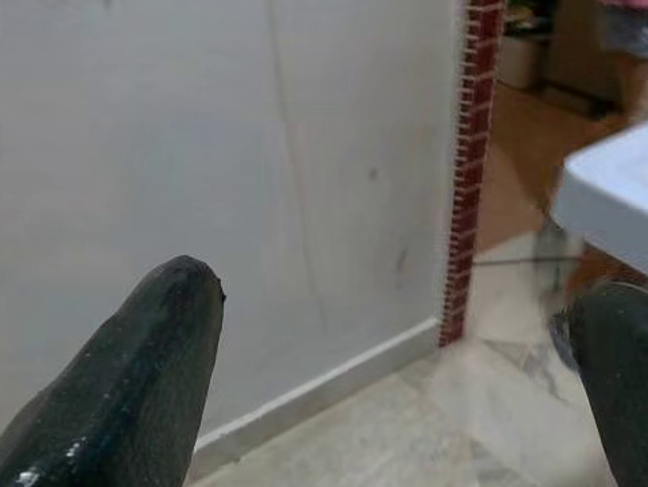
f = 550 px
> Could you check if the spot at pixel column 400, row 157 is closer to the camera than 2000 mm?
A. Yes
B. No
A
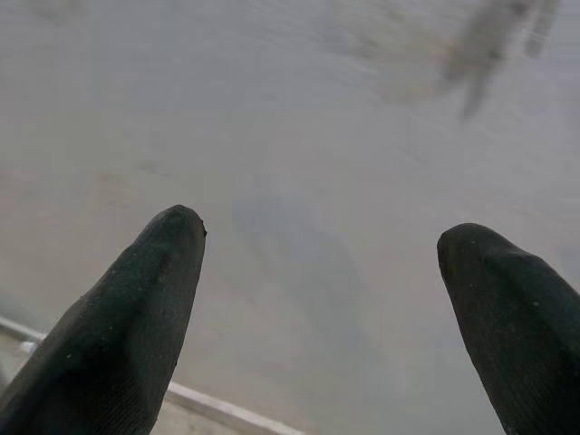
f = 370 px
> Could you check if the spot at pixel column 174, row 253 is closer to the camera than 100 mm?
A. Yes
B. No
A
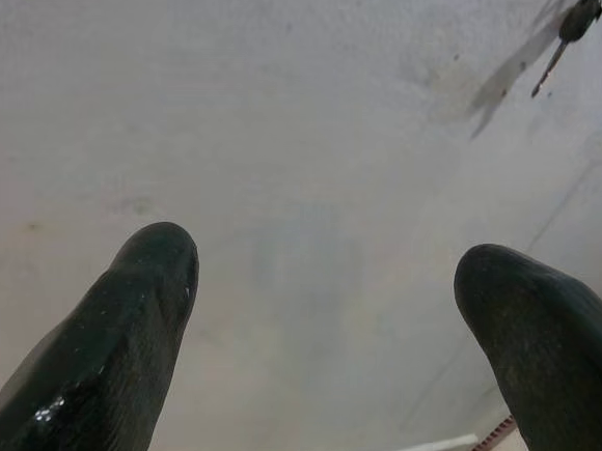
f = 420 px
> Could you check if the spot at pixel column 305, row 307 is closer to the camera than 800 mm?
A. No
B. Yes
B
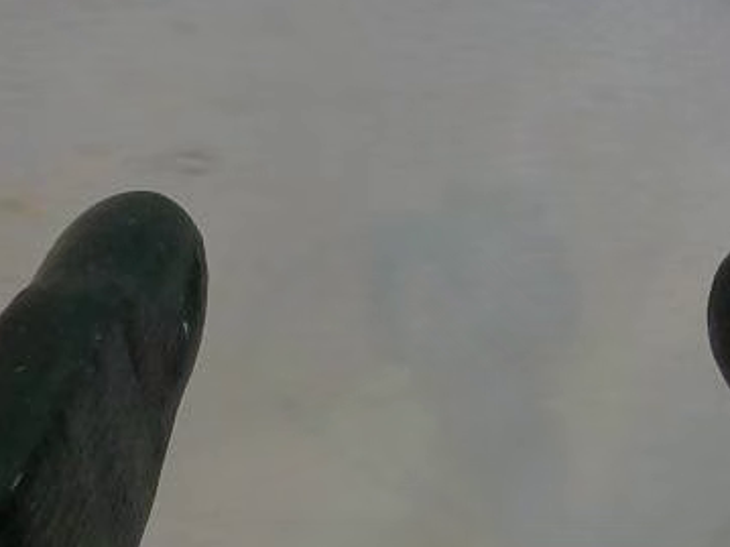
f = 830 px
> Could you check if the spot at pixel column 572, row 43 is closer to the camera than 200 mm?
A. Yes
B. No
B
